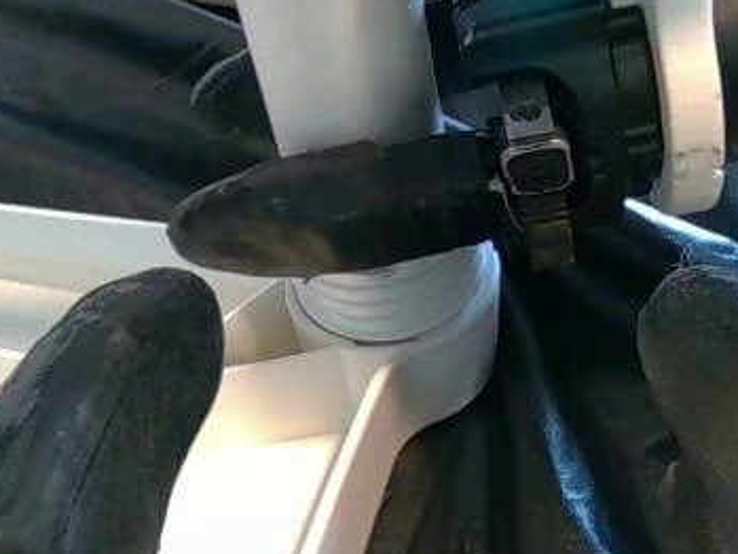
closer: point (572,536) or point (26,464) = point (26,464)
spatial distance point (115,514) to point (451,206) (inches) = 4.4
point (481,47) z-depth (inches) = 6.7
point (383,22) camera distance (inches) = 6.7
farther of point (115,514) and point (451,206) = point (451,206)
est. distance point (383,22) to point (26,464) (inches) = 5.1
